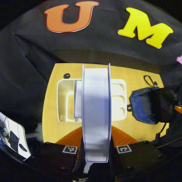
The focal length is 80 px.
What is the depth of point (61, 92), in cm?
38.3
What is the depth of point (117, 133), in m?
0.106
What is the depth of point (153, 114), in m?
0.467
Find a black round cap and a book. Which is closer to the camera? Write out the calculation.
Black round cap: pixel (66, 75), depth ≈ 55.2 cm
Book: pixel (96, 111), depth ≈ 10.3 cm
Compare the depths: 10.3 < 55.2
Answer: book
